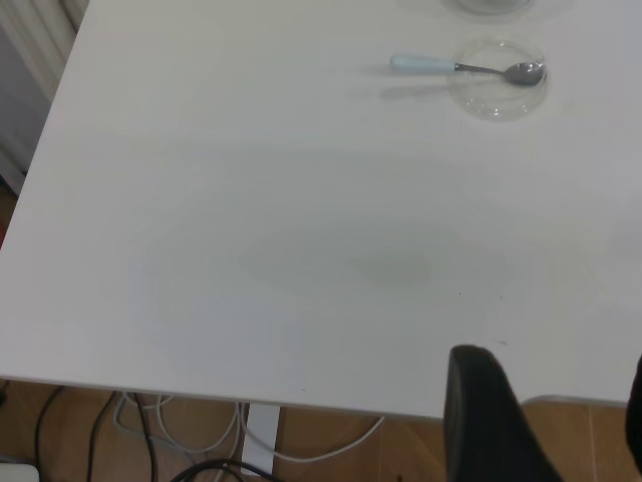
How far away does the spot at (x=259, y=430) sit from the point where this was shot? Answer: 44.1 in
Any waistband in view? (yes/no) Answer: no
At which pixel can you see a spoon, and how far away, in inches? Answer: (x=451, y=67), 22.4 in
